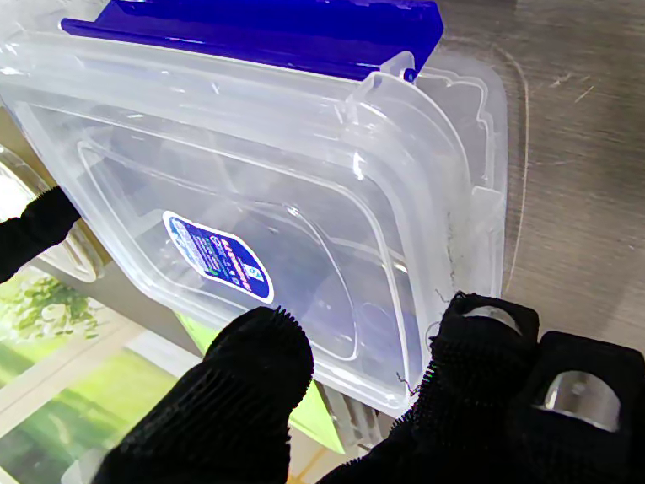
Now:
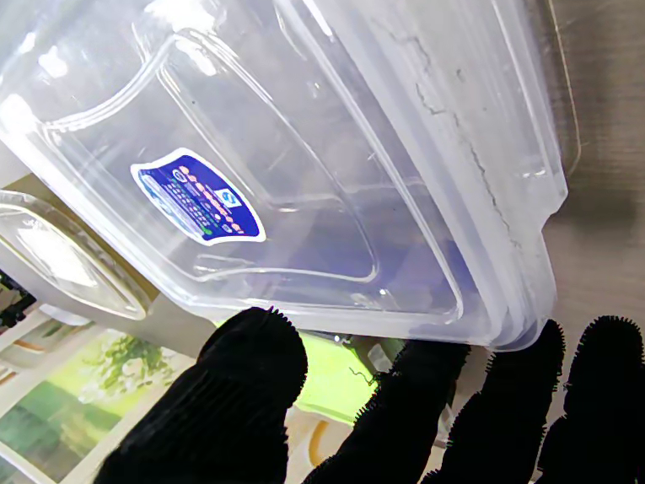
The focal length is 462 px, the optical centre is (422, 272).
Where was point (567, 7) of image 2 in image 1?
[539, 153]
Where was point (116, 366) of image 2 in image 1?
[35, 308]
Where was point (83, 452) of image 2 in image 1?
out of view
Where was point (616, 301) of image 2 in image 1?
hidden
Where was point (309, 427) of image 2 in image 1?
hidden
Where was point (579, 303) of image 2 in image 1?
hidden
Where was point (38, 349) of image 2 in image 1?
out of view
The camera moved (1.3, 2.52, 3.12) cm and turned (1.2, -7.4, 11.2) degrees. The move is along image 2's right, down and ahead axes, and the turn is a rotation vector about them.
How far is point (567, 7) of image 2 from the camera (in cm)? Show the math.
Same point in image 1: (539, 153)
Lens distortion: small
Without the rotation = (539, 153) rotated by (-1.2, 7.4, -11.2) degrees = (578, 132)
Disparity in y = 132 − 7 = 125 px
Pixels from centre = 132 − 272 = -140 px
Depth = (focal length × move down − pixels from centre × move ahead) ÷ disparity = (462 × 2.52 − (-140) × 3.12) ÷ 125 = (1164.24 − (-436.8)) ÷ 125 = 1601.04 ÷ 125 = 12.8 cm
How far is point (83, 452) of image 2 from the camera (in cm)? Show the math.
Same point in image 1: out of view, so can't triangulate
Depth ≈ 57.8 cm
